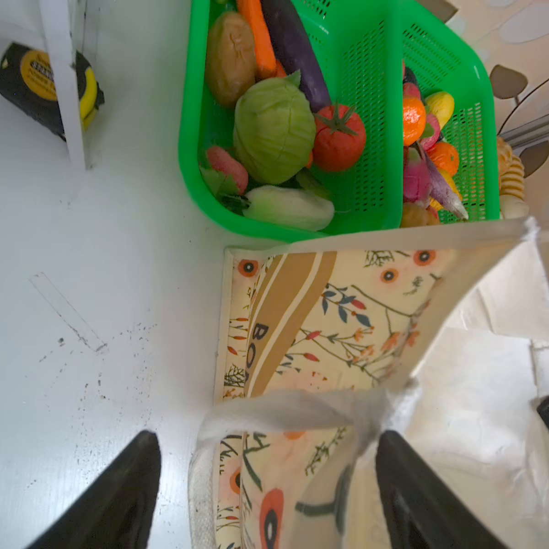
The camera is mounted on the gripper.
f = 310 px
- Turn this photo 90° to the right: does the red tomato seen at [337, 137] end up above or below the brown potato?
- Below.
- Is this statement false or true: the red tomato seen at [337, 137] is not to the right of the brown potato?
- False.
